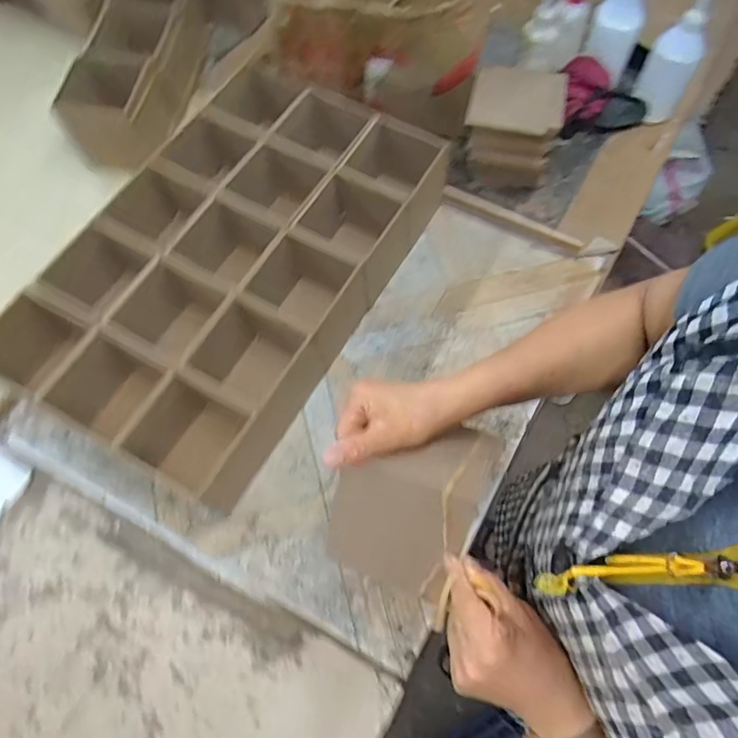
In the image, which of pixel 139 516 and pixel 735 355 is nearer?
pixel 735 355

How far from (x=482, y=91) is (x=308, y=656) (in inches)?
29.31

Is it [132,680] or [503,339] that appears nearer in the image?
[132,680]

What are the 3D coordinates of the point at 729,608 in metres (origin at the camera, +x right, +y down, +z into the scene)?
(0.155, 0.103, 0.209)

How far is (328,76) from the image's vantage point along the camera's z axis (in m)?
0.804

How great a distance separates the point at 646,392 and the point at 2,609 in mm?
721

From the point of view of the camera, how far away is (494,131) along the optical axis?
2.348 feet

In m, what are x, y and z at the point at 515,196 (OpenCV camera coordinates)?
(0.224, -0.258, 0.802)

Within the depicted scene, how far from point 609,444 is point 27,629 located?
0.667 metres

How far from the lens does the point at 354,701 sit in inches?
21.27

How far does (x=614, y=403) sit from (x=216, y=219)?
1.812 feet

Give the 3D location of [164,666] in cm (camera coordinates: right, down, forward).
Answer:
(-22.8, 33.6, 57.8)

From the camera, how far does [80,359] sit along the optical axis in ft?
2.030

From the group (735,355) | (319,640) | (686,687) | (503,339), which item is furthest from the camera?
(503,339)

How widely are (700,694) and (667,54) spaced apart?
0.877m

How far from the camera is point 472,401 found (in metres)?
0.415

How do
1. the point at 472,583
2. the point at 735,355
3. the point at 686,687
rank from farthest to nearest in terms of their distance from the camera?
the point at 472,583, the point at 735,355, the point at 686,687

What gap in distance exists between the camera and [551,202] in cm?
79.7

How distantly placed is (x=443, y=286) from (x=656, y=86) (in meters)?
0.474

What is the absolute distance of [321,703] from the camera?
543mm

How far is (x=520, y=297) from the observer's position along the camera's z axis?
0.747 meters

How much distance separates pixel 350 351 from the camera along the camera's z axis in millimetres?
722

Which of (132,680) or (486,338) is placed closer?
(132,680)
